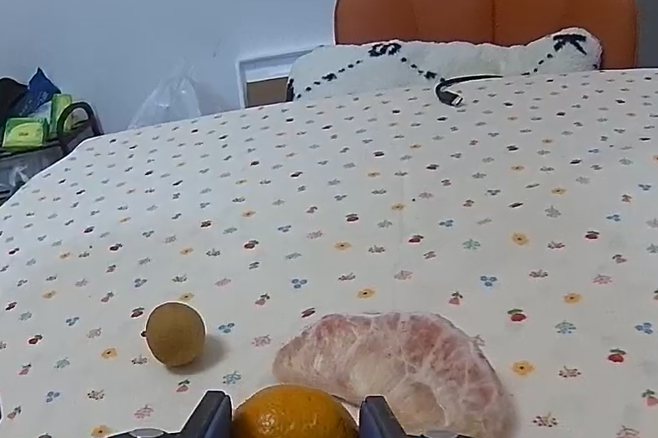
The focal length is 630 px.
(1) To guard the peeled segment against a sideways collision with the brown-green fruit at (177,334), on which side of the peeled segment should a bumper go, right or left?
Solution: left
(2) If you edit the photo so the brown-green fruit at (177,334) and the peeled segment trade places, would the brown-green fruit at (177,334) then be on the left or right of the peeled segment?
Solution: right
